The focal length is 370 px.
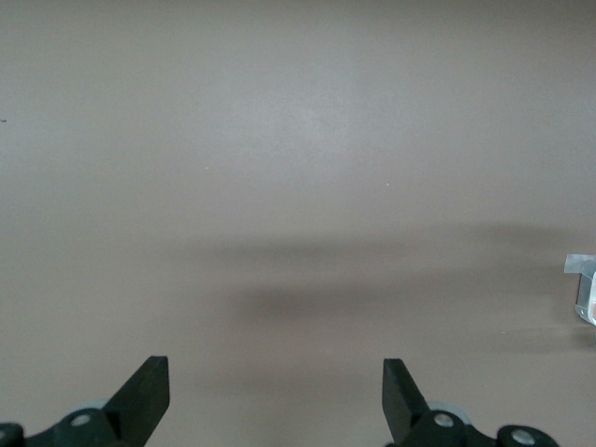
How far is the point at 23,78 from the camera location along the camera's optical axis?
538 mm

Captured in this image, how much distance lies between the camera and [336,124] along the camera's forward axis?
0.541 m

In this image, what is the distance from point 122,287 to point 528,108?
680 mm

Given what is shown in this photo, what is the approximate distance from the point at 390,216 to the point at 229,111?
289 millimetres

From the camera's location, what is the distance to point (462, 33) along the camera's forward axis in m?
0.519

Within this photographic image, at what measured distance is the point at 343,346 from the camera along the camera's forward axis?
590 millimetres

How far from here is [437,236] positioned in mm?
562

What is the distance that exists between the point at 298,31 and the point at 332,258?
1.105 feet

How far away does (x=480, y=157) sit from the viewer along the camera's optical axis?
54.4 centimetres

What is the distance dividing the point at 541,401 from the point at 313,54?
0.668m

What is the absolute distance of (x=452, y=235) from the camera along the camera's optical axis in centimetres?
56.2

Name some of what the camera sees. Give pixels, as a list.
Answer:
- clear carton (586, 291)

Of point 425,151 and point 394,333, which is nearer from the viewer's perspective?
point 425,151

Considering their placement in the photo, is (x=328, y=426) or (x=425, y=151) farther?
(x=328, y=426)

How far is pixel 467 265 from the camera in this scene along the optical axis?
0.568 m

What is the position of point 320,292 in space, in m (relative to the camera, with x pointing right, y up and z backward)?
(0.035, -0.109, -0.578)

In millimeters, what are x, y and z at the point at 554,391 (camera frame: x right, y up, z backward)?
(427, -281, -596)
